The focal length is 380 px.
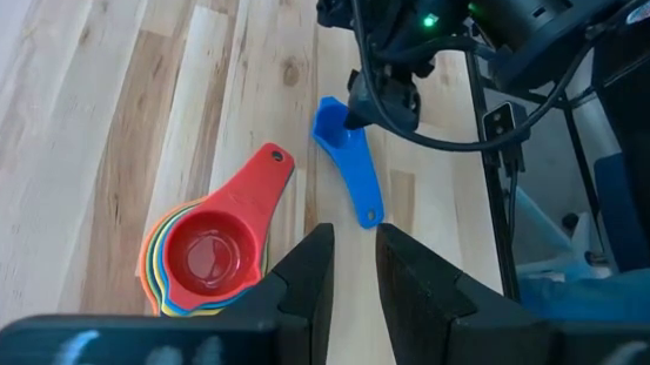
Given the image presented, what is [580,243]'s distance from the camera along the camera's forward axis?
153.5 centimetres

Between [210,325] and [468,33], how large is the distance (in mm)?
308

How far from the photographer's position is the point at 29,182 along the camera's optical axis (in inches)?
11.12

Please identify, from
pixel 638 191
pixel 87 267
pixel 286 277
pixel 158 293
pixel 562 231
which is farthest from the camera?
pixel 562 231

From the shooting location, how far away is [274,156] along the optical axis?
11.86 inches

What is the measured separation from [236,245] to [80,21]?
0.261 metres

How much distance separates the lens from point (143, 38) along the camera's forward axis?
1.182 ft

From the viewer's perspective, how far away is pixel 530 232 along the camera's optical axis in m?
1.583

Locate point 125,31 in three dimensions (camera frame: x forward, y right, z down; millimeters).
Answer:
(355, -189, -144)

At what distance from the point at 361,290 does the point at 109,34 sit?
332 mm

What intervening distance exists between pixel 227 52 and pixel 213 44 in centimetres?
1.6

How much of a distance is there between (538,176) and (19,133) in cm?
205.0

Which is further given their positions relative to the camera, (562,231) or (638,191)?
(562,231)

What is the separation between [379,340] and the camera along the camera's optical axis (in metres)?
0.340

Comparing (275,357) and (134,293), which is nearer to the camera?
(275,357)

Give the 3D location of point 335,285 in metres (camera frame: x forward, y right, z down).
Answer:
(0.344, 0.009, 0.093)

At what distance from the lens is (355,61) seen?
45.2 cm

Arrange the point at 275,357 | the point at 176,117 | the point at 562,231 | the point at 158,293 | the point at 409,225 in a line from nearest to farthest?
the point at 275,357 → the point at 158,293 → the point at 176,117 → the point at 409,225 → the point at 562,231

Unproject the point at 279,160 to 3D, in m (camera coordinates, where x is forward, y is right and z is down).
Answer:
(0.303, -0.036, -0.018)

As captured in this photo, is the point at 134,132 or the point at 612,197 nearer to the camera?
the point at 134,132

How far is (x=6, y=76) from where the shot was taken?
0.992 feet

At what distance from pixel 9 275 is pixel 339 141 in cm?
28.1

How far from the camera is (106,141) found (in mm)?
314
